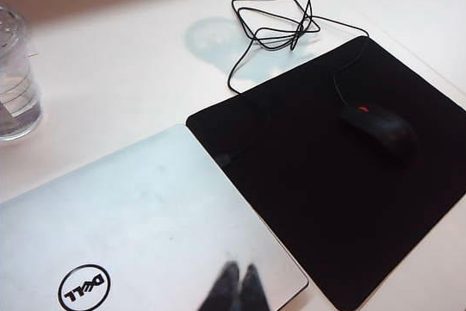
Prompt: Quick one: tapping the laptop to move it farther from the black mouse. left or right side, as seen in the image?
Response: Right

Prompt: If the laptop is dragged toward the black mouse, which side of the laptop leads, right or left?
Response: Right

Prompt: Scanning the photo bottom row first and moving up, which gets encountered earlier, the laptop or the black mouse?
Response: The laptop

